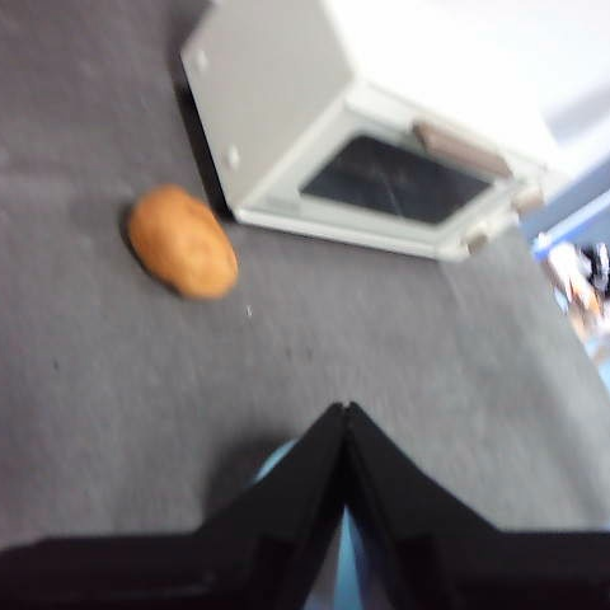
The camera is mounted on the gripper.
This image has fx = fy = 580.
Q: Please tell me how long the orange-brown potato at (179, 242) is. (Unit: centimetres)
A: It's about 9.4 cm long.
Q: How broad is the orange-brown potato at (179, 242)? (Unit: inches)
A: Best guess: 2.5 in.
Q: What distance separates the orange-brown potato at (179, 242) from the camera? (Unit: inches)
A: It's 16.7 in away.
